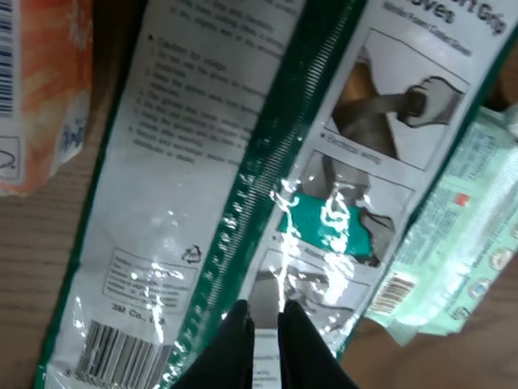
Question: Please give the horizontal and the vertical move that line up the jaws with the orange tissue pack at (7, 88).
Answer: 5.6 centimeters to the left, 5.9 centimeters up

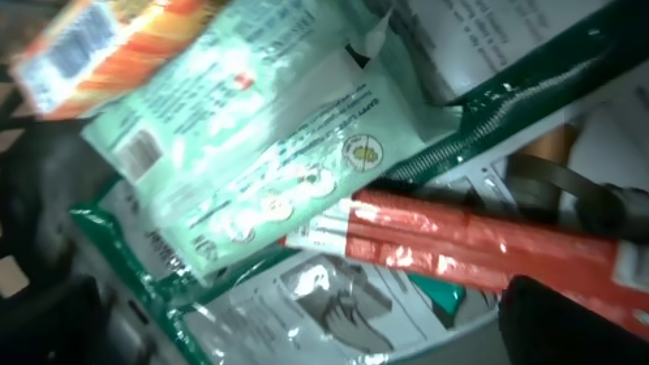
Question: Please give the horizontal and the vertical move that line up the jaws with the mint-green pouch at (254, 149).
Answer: 1.3 centimeters to the left, 0.9 centimeters up

